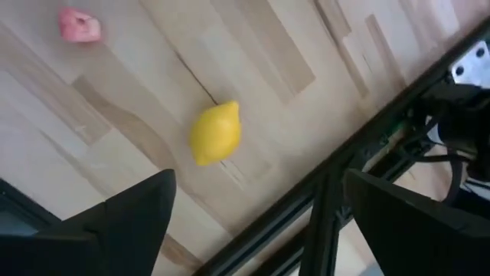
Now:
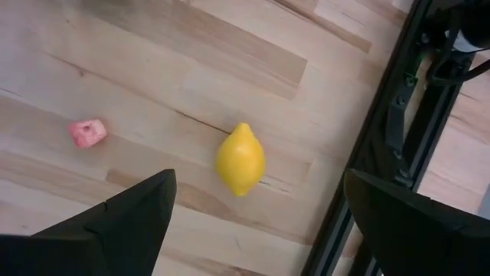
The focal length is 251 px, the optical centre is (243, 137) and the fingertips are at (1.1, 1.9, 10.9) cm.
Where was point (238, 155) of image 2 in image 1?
[217, 127]
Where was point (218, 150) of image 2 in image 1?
[200, 114]
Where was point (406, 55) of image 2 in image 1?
[390, 119]
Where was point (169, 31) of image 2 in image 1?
out of view
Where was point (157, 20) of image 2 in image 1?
out of view
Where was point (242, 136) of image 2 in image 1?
[228, 112]
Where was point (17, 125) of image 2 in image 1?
out of view
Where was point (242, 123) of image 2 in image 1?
[233, 100]
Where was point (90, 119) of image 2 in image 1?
[89, 14]
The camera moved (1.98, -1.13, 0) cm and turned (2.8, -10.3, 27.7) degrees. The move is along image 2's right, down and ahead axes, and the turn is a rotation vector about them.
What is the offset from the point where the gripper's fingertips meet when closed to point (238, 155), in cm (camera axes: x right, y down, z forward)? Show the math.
Match in image 1: (217, 127)
Lens distortion: small
Corrected for the turn = (217, 127) rotated by (-2.8, 10.3, -27.7) degrees = (262, 141)
Shift in x = 262 − 238 = 24 px
Pixels from centre = 262 − 243 = 19 px
Depth = (focal length × move right − pixels from centre × move ahead) ÷ shift = (251 × 1.98 − 19 × 0) ÷ 24 = (496.98 − 0) ÷ 24 = 496.98 ÷ 24 = 20.7 cm
Right of the camera = (x − centre x) × depth ÷ focal length = (238 − 243) × 20.7 ÷ 251 = -0.4 cm
Down from the camera = (y − centre y) × depth ÷ focal length = (155 − 137) × 20.7 ÷ 251 = 1.5 cm
From the fingertips = (right, down, depth) − fingertips = (-0.4, 1.5, 20.7) − (1.1, 1.9, 10.9) = (-1.5, -0.4, 9.8) cm
Between the fingers? no
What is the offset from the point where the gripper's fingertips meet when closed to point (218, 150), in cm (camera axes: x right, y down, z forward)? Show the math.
Match in image 1: (200, 114)
Lens distortion: small
Corrected for the turn = (200, 114) rotated by (-2.8, 10.3, -27.7) degrees = (241, 138)
Shift in x = 241 − 218 = 23 px
Pixels from centre = 241 − 243 = -2 px
Depth = (focal length × move right − pixels from centre × move ahead) ÷ shift = (251 × 1.98 − (-2) × 0) ÷ 23 = (496.98 − 0) ÷ 23 = 496.98 ÷ 23 = 21.6 cm
Right of the camera = (x − centre x) × depth ÷ focal length = (218 − 243) × 21.6 ÷ 251 = -2.2 cm
Down from the camera = (y − centre y) × depth ÷ focal length = (150 − 137) × 21.6 ÷ 251 = 1.1 cm
From the fingertips = (right, down, depth) − fingertips = (-2.2, 1.1, 21.6) − (1.1, 1.9, 10.9) = (-3.3, -0.8, 10.7) cm
Between the fingers? no
